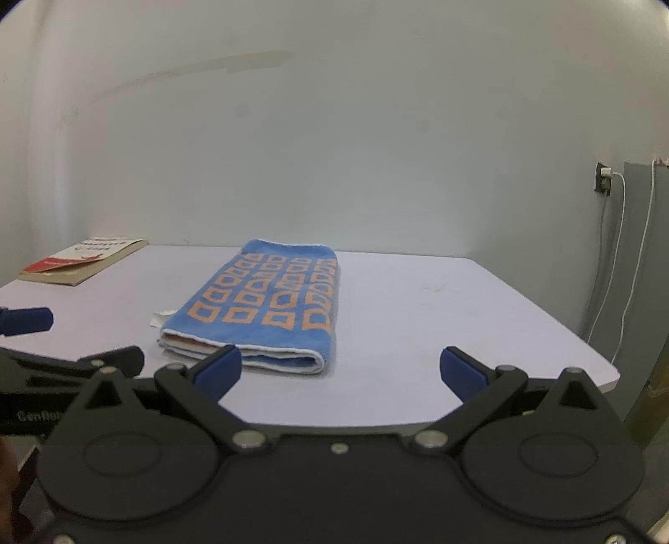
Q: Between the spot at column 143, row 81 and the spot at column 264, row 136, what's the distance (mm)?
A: 347
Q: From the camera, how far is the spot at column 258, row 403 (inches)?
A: 8.2
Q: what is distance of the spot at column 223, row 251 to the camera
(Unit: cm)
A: 55.4
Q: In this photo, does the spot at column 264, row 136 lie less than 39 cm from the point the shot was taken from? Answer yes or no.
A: no
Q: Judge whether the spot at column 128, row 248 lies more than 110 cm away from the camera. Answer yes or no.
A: no
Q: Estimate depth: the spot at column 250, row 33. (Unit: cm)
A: 45.0
